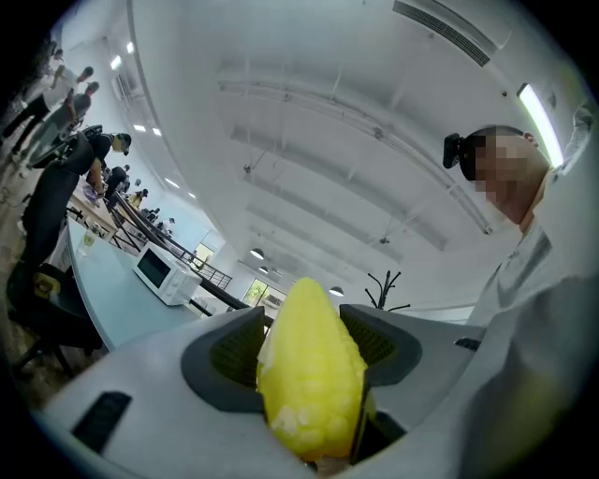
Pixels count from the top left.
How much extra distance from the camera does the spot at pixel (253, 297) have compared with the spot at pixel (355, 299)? Approximately 1.51 meters.
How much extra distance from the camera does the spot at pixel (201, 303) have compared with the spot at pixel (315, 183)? Approximately 2.90 meters.
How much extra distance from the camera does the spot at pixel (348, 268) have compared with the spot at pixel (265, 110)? Approximately 3.35 meters.
